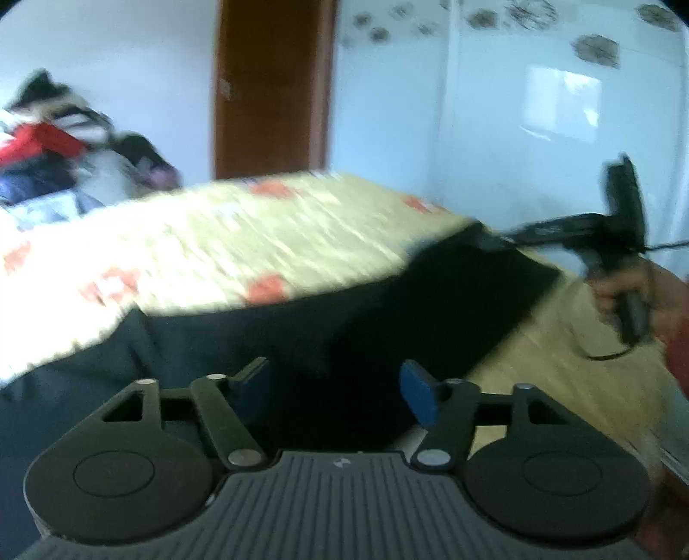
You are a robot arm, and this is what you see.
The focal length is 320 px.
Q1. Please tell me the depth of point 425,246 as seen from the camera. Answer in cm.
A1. It's roughly 42.5 centimetres from the lens.

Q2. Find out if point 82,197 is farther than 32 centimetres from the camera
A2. Yes.

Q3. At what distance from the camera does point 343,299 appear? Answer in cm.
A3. Close to 32.4 centimetres.

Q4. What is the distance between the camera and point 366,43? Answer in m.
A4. That's 1.108 metres.

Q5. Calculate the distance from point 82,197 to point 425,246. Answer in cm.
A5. The distance is about 101.8 centimetres.

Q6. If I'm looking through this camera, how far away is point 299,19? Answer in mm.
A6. The camera is 1952 millimetres from point 299,19.

